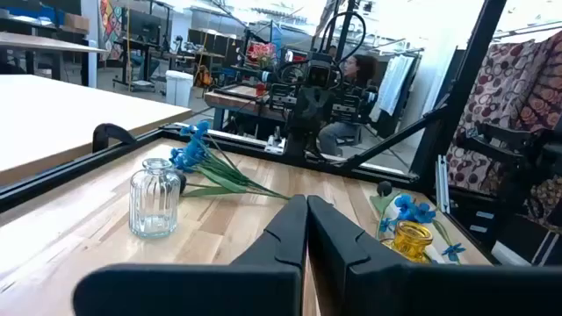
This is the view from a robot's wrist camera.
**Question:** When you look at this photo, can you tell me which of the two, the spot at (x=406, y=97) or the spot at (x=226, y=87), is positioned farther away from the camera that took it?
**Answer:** spot at (x=406, y=97)

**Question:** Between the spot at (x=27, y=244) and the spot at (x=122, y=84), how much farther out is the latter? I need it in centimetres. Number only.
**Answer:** 478

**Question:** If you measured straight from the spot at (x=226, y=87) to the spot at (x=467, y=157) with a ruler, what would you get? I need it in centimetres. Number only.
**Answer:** 270

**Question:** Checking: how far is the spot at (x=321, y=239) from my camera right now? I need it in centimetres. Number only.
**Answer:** 8

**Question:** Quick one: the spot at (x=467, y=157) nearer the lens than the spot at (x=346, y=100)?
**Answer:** Nope

